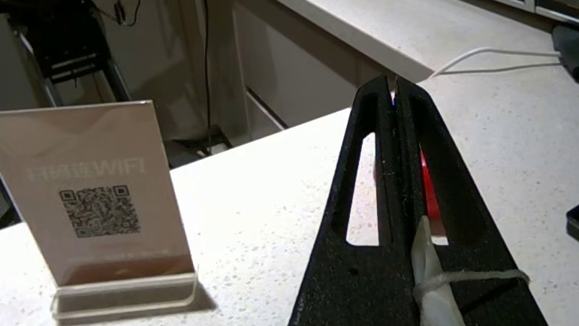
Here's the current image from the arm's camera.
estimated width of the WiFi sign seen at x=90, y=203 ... 10.0 centimetres
